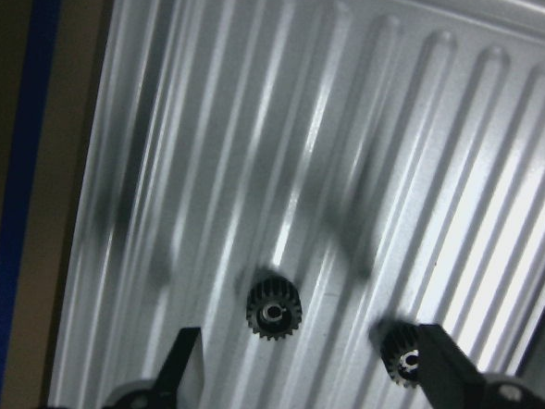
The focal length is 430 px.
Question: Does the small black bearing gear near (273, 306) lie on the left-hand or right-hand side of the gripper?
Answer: left

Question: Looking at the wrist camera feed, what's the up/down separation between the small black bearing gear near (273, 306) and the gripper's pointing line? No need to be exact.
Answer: 10 mm up

